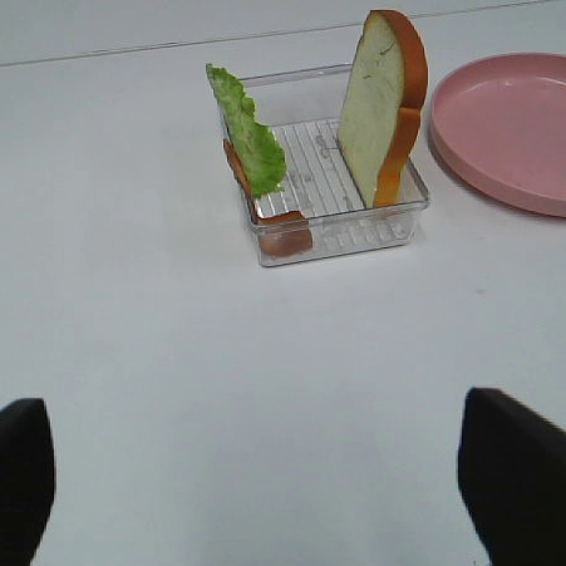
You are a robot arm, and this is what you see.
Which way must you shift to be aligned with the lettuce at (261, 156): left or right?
right
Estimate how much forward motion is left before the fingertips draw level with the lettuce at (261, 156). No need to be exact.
36 centimeters
